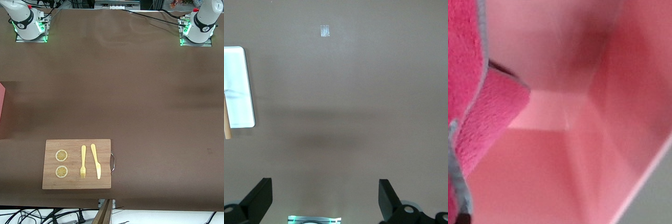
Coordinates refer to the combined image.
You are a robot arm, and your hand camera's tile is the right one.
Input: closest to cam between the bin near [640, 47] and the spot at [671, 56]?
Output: the spot at [671, 56]
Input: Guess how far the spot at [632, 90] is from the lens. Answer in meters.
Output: roughly 0.260 meters
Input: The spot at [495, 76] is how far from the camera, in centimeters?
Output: roughly 29.1 centimeters
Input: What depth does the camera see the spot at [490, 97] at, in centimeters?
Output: roughly 28.7 centimeters
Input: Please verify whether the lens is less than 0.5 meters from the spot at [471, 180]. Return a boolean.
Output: true
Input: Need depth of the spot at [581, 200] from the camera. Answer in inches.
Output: roughly 13.1 inches
